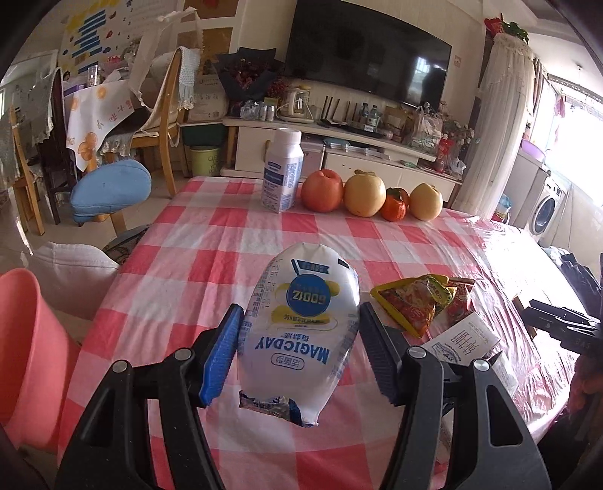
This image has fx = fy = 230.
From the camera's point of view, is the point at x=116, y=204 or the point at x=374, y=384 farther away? As for the point at x=374, y=384 and the point at x=116, y=204, the farther away is the point at x=116, y=204.
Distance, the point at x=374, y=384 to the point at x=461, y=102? The distance from the point at x=374, y=384 to the point at x=461, y=102 is 87.4 inches.
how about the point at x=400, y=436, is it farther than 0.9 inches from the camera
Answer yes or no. yes
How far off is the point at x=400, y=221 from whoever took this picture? The point at x=400, y=221 sits 17.2 inches from the camera.
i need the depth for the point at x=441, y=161 Seen from the camera, the point at x=441, y=161 lies at a depth of 55.7 inches.
